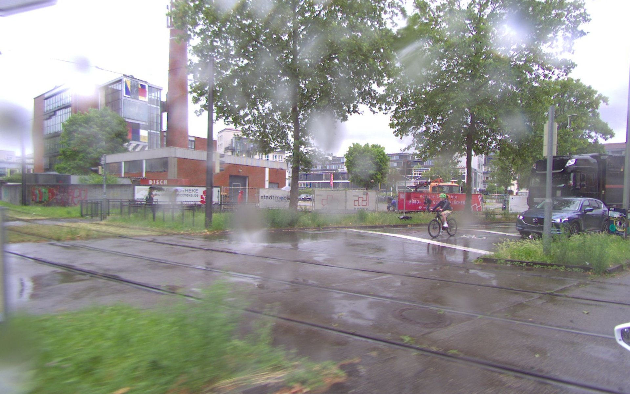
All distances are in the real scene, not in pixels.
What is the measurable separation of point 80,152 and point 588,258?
5097 centimetres

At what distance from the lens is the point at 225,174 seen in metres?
31.7

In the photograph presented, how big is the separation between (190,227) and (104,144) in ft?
128

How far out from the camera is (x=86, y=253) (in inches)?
303

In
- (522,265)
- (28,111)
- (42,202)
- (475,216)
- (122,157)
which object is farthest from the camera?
(122,157)

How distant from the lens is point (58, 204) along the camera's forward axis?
2277 centimetres

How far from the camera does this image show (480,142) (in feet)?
79.2

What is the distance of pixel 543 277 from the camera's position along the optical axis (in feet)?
25.4

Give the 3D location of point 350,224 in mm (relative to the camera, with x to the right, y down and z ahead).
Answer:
(1673, 1191, 16176)

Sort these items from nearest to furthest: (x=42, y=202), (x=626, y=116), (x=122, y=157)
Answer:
1. (x=626, y=116)
2. (x=42, y=202)
3. (x=122, y=157)

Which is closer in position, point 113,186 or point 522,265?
point 522,265

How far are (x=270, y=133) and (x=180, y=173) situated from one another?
10.1 m

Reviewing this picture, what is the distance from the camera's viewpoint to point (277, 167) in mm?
37888

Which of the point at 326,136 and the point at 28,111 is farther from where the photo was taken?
the point at 326,136

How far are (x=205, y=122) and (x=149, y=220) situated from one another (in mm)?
4811

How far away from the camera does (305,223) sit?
15.1 m

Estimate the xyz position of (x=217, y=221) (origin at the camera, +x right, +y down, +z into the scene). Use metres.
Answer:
(-3.99, 0.86, 12.96)

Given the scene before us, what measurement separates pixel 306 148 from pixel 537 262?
1216cm

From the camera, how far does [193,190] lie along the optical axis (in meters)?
23.2

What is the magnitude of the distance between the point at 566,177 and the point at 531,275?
14.9 m

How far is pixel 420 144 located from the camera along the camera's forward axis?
77.1 ft

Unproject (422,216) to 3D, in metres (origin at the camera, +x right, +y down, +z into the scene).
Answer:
(6.33, 1.01, 19.50)

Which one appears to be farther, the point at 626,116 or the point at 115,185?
the point at 115,185
